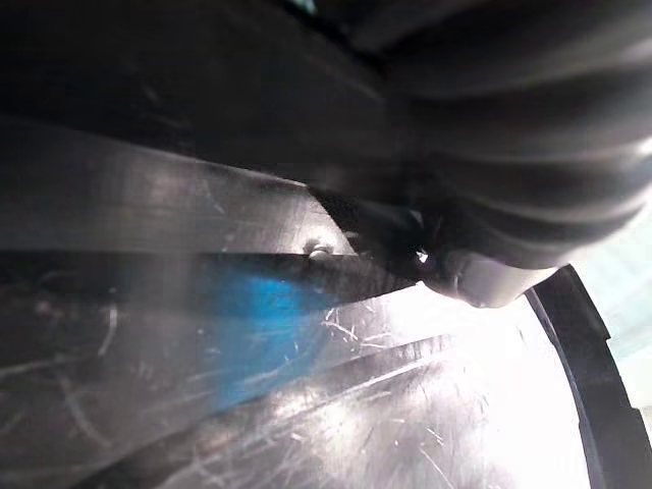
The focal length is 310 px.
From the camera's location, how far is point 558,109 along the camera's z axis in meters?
0.05

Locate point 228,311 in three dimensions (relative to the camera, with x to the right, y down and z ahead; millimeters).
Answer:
(-24, 13, 70)

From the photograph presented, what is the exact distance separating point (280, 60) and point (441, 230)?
68 millimetres

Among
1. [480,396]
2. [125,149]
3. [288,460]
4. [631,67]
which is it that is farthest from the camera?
[480,396]

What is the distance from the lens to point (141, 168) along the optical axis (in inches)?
2.43

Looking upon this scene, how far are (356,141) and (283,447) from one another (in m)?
0.09

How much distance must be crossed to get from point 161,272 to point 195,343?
0.053 ft

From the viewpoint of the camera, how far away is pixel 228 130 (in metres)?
0.06

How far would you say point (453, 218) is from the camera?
9.0cm

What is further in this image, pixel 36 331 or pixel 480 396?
pixel 480 396

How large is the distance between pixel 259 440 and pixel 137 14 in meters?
0.09

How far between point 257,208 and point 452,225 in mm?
56

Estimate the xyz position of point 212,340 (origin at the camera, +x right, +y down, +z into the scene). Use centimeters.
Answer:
(-2.6, 1.9, 6.6)

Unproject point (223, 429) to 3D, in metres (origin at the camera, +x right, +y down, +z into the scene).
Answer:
(-0.024, 0.039, 0.068)

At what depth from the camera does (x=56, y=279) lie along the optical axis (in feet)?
0.17

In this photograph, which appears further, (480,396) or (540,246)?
(480,396)

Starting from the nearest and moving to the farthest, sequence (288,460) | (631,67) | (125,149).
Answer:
(631,67) → (125,149) → (288,460)

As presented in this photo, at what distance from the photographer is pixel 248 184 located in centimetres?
7.6

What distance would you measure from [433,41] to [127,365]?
72 millimetres

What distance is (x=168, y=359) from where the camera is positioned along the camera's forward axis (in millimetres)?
59

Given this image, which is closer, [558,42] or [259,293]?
[558,42]

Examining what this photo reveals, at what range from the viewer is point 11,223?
0.158ft

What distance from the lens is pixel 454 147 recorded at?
0.06 meters
